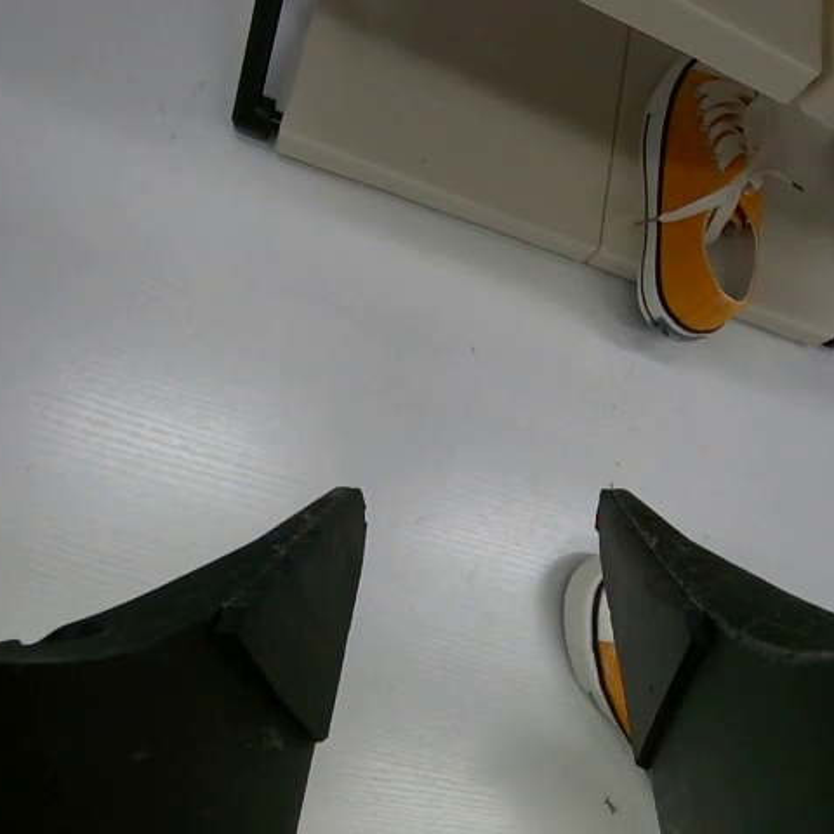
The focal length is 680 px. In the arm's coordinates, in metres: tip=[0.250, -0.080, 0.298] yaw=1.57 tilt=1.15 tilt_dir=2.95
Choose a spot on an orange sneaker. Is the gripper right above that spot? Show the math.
Orange sneaker: pixel (704, 155)
Going straight down, the gripper lands at: (315, 550)
Offset right in the picture: about 0.239 m
Offset up in the picture: about 0.271 m
Picture right, in the arm's axes = (cos(yaw), sin(yaw)) = (cos(1.57), sin(1.57)) = (0.001, 1.000)
Picture up, in the arm's axes = (-sin(yaw), cos(yaw)) = (-1.000, 0.001)
Move = offset right * picture right + offset up * picture up = 0.239 * (0.001, 1.000) + 0.271 * (-1.000, 0.001) = (-0.271, 0.239) m
Target = tip + move = (0.250, -0.080) + (-0.271, 0.239) = (-0.021, 0.159) m
Distance to move = sqrt((-0.271)^2 + 0.239^2) = 0.361 m
Lined up (within 0.02 m)? 0.361 >= 0.02, so no
